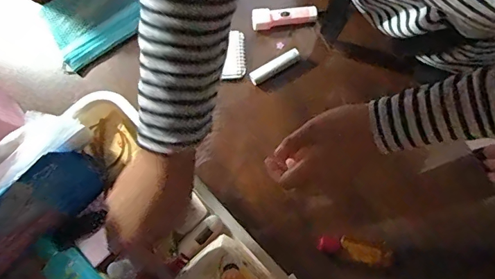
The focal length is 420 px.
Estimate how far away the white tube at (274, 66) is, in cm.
59.6
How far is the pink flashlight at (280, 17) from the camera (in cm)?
60.1
